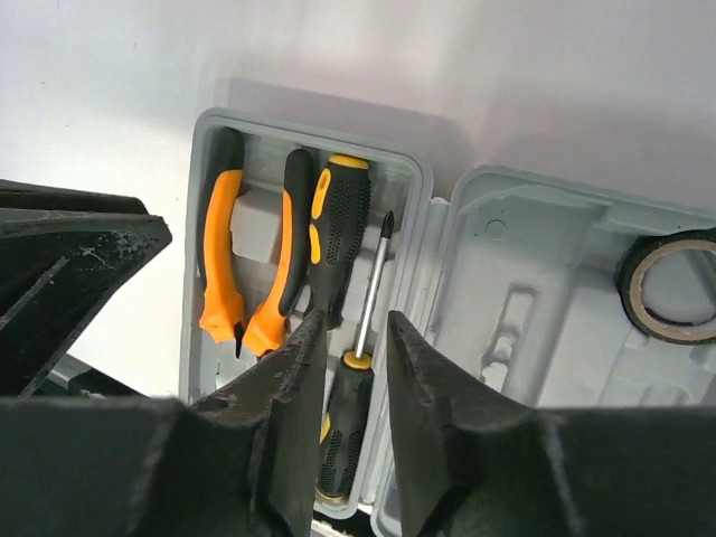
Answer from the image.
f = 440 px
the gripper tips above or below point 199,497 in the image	above
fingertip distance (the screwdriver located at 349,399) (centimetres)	8
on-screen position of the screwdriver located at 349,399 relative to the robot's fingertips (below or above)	below
